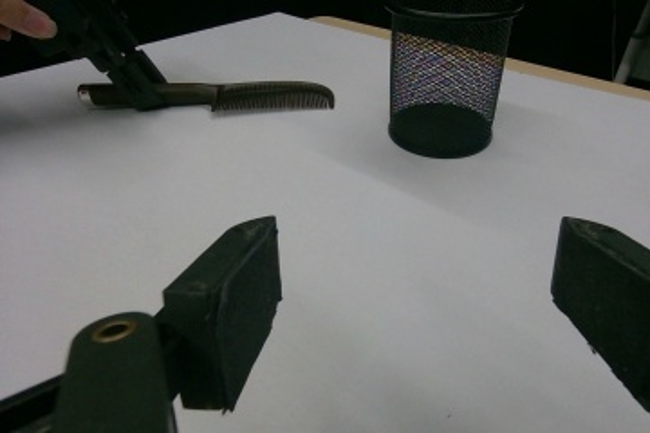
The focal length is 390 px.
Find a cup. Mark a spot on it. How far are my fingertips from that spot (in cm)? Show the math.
Where the fingertips would meet: pixel (413, 238), depth ≈ 11.2 cm
Cup: pixel (450, 33), depth ≈ 23.3 cm
Ahead = object depth - fingertip depth = 23.3 - 11.2 = 12.1 cm
Right of the fingertips ≈ 3.2 cm
Down from the fingertips ≈ -11.5 cm
Total distance = √(ahead² + right² + down²) = √(12.1² + 3.2² + (-11.5)²) = 17.0 cm
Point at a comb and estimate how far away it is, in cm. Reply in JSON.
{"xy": [259, 94], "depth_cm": 35.2}
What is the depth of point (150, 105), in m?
0.34
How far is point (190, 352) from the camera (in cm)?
6.4
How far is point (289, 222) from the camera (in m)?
0.23
